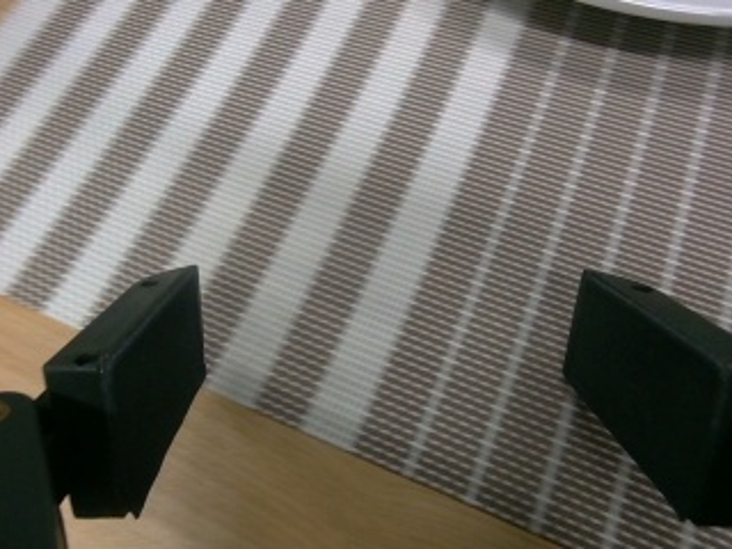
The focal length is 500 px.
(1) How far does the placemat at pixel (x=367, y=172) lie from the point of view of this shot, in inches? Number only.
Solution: 4.9
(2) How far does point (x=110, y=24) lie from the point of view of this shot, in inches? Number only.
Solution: 5.8
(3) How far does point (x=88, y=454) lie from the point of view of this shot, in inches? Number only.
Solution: 2.4
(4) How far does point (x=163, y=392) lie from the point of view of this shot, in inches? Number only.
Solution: 2.9
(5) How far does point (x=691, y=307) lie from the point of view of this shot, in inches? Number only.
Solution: 4.4
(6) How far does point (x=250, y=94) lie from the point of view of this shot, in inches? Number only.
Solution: 5.3
